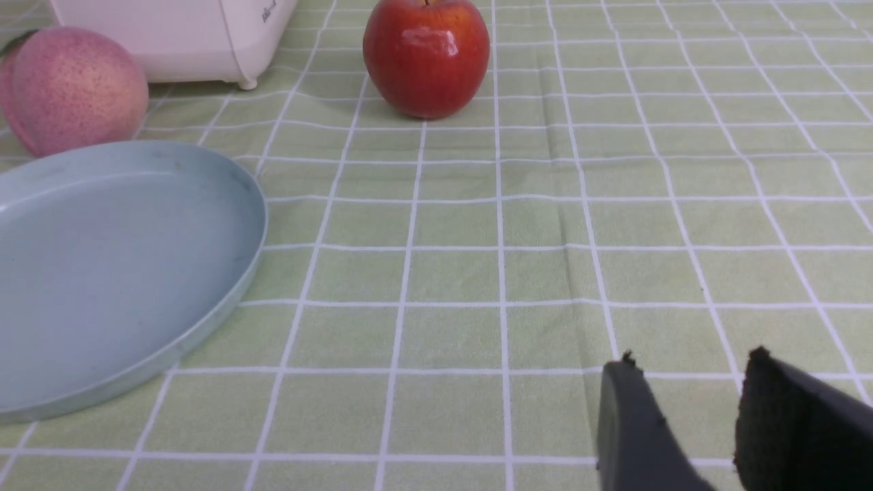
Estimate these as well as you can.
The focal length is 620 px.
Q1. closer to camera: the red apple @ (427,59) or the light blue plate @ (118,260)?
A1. the light blue plate

